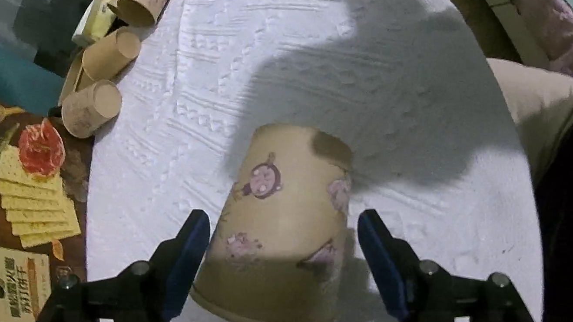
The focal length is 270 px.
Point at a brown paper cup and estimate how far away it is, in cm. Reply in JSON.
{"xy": [285, 230], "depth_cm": 9.4}
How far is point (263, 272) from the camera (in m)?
0.087
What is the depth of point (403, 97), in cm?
14.5
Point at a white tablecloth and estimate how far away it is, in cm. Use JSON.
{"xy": [329, 43], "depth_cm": 18.0}
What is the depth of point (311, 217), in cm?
9.8
